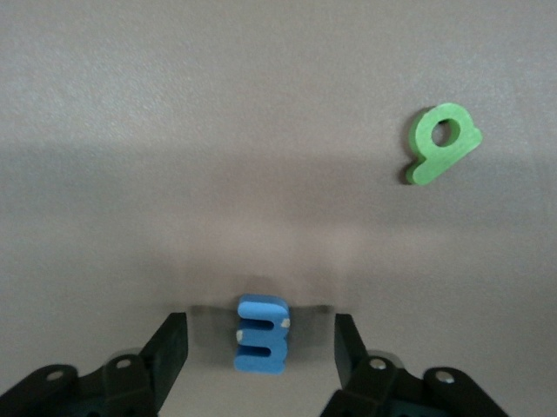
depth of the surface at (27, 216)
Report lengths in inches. around 5.9 inches
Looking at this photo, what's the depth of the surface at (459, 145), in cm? around 13.5 centimeters
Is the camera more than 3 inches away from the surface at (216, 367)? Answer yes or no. yes
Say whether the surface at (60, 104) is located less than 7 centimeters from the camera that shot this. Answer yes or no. no
